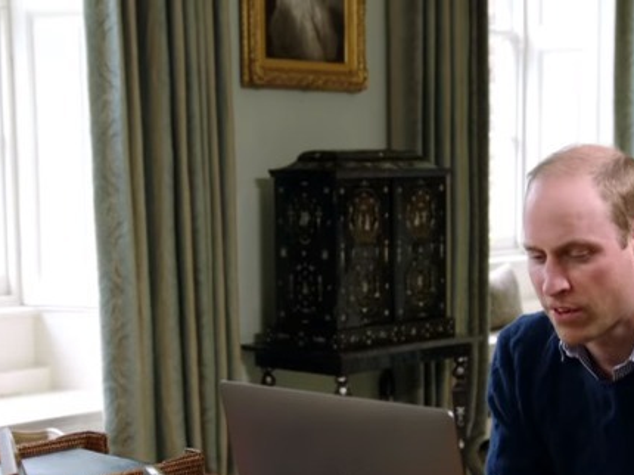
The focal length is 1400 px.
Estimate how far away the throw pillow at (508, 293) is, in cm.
617.6
